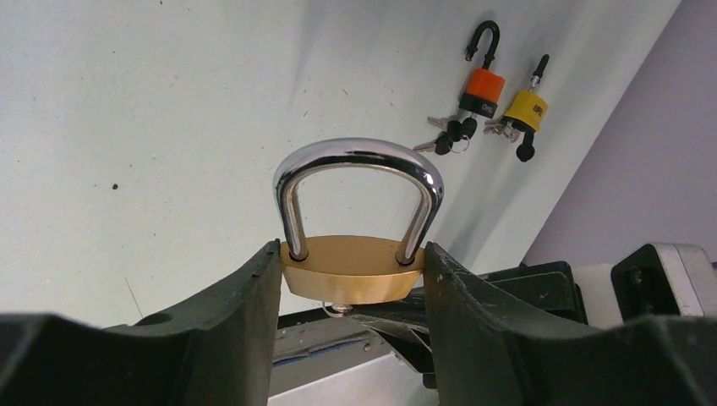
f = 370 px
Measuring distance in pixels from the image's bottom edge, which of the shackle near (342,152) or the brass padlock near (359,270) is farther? the shackle
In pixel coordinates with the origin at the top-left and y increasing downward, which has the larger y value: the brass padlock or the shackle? the brass padlock
